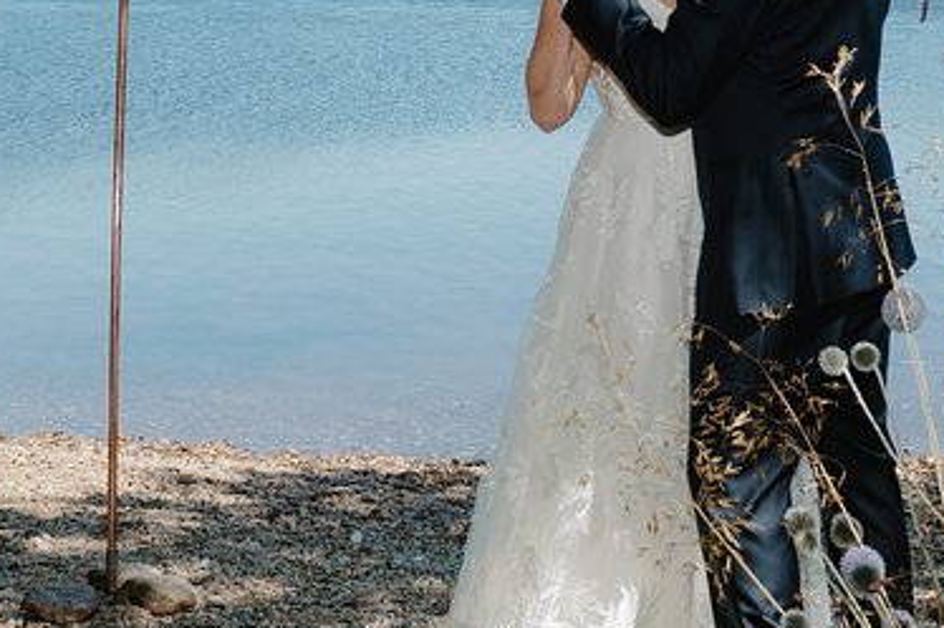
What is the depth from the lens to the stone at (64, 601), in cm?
514.8
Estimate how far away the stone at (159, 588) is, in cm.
529.7
